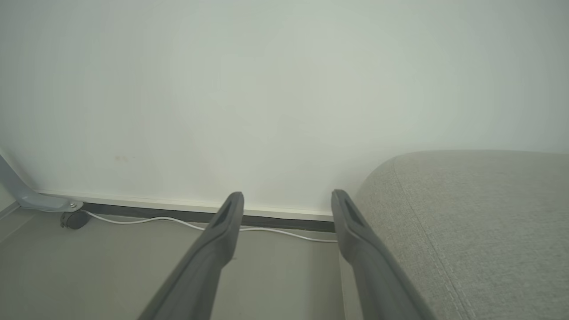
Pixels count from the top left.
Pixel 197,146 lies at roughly 52 centimeters from the camera.
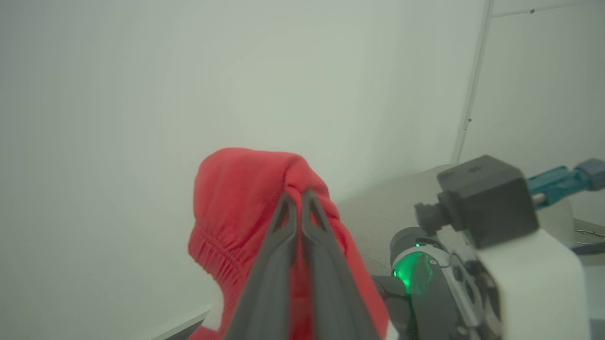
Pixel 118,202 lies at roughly 44 centimeters from the camera.
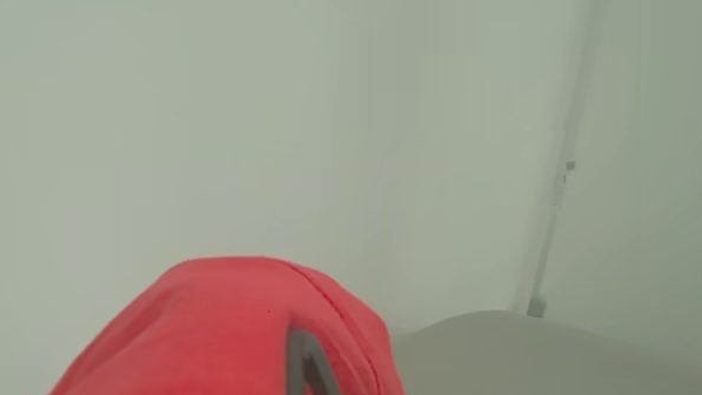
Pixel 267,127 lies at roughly 59 centimeters from the camera.
